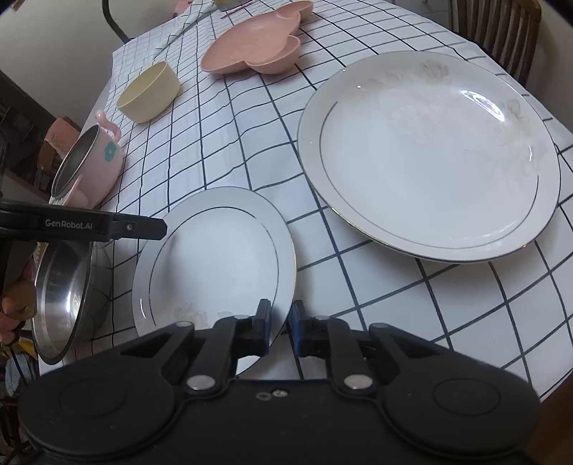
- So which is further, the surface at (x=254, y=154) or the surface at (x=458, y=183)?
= surface at (x=254, y=154)
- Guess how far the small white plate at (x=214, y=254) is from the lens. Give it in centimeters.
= 18.9
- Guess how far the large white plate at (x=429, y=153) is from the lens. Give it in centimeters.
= 16.9
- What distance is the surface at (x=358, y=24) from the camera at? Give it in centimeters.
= 28.0
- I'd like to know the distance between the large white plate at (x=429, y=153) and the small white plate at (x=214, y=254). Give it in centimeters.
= 17.7
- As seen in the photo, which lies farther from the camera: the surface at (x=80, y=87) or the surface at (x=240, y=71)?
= surface at (x=80, y=87)
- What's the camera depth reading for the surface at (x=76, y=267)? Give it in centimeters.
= 28.8
